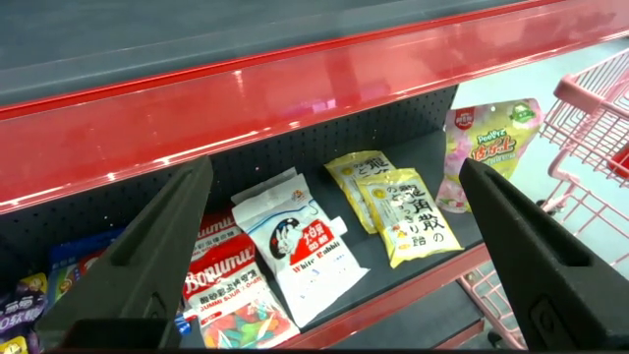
**Question:** Which is further off, the spot at pixel (183, 151) or the pale green pouch near (492, 147)?
**Answer:** The pale green pouch near (492, 147) is further.

**Question:** Tell me the distance from the viewpoint to the spot at pixel (383, 293). (Unit: mm)
**Answer:** About 520 millimeters.

**Question:** Which is closer: the spot at pixel (247, 268), the spot at pixel (122, 319)?
**Answer:** The spot at pixel (122, 319) is nearer the lens.

**Question:** In this picture, how far from the camera is the spot at pixel (477, 253)? (Unit: mm)
**Answer:** The depth is 570 millimeters.

**Question:** The spot at pixel (47, 119) vs the spot at pixel (215, 312), which is nearer the lens?
**Answer:** The spot at pixel (47, 119) is nearer the lens.

**Question:** How far is the pale green pouch near (492, 147) located from the spot at pixel (215, 312)? (Unit: mm)
**Answer:** I get 516 millimeters.

